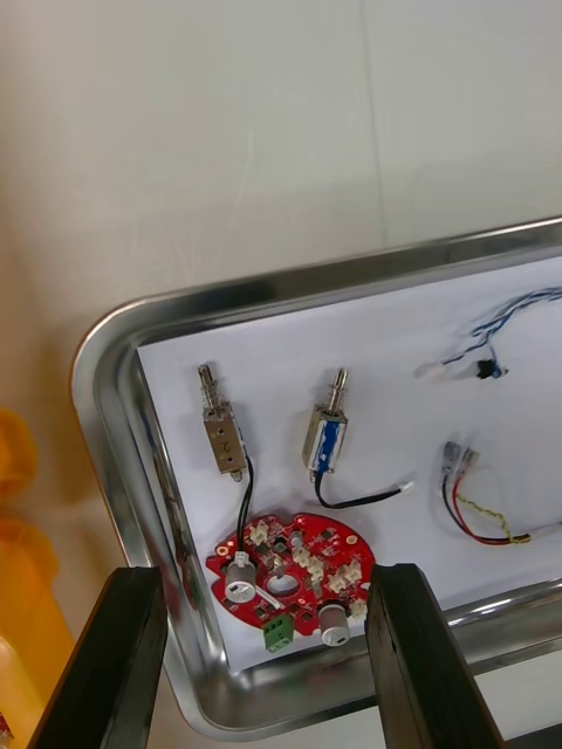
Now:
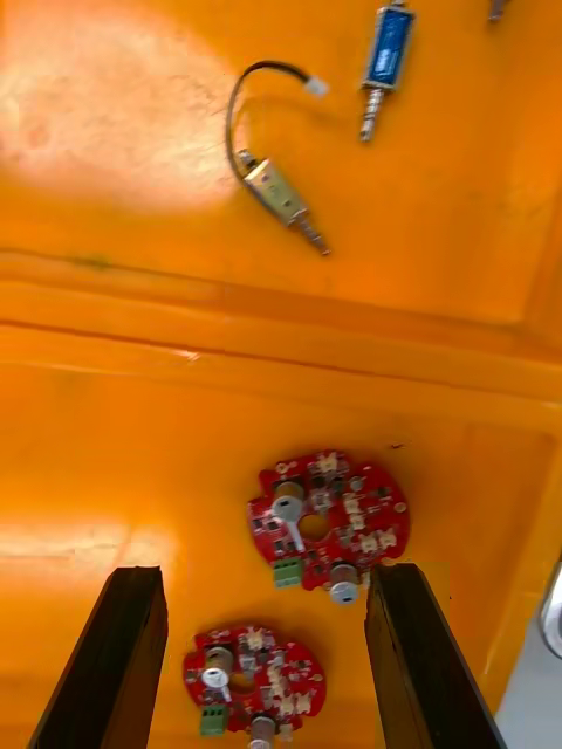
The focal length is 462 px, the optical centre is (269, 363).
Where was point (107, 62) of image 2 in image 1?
out of view
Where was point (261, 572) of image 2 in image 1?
out of view
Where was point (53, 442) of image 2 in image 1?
out of view
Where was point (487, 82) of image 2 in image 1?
out of view
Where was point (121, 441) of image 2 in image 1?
out of view
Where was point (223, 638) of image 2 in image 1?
out of view
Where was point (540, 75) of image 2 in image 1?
out of view
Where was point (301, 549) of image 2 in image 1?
out of view
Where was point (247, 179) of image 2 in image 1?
out of view
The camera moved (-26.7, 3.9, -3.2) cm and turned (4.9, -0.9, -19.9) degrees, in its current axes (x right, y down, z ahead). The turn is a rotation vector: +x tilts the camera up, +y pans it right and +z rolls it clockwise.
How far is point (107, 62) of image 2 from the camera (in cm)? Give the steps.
Same point in image 1: out of view, so can't triangulate
Estimated depth ≈ 20.7 cm
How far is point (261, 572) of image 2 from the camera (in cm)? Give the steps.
Same point in image 1: out of view, so can't triangulate
Estimated depth ≈ 28.0 cm
